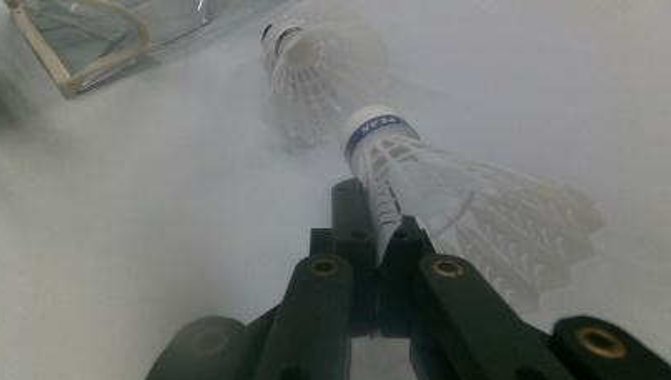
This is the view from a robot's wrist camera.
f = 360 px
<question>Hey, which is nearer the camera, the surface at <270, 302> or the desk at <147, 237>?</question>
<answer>surface at <270, 302></answer>
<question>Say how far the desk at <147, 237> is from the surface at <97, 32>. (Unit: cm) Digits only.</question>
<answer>22.6</answer>
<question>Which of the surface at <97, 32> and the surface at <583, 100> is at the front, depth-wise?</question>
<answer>surface at <583, 100></answer>
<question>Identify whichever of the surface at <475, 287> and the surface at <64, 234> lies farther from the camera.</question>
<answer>surface at <64, 234></answer>
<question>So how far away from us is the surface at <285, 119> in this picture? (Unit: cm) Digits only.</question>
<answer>20.4</answer>
